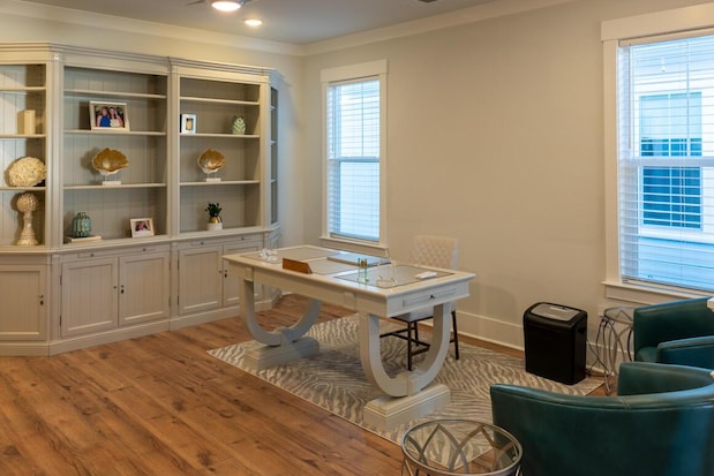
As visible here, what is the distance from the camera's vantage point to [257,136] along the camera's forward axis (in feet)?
18.9

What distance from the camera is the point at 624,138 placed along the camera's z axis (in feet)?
13.0

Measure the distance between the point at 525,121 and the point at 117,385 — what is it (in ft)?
11.6

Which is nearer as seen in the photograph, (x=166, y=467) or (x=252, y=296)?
(x=166, y=467)

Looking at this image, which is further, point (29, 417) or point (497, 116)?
point (497, 116)

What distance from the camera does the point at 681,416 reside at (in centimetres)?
186

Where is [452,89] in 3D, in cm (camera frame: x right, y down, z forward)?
(83, -129, 500)

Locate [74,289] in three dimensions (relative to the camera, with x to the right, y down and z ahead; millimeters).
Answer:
(-2280, 419, 4658)

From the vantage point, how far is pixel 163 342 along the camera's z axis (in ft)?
16.0

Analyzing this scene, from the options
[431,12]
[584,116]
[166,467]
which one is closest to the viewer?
[166,467]

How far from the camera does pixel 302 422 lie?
3378 mm

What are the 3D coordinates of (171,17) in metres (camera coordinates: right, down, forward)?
(-1.63, -1.93, 5.06)

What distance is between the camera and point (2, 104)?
14.9ft

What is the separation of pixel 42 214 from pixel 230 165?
1839mm

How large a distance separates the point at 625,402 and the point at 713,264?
2.23 m

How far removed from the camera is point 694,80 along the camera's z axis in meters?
3.62

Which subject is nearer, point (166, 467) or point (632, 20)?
point (166, 467)

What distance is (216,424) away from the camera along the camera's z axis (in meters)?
3.33

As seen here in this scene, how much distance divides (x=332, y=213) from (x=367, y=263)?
246 cm

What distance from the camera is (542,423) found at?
1.98m

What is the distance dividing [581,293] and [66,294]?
3982 millimetres

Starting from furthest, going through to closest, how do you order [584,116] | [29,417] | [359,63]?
1. [359,63]
2. [584,116]
3. [29,417]

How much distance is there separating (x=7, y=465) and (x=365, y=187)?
12.9 feet
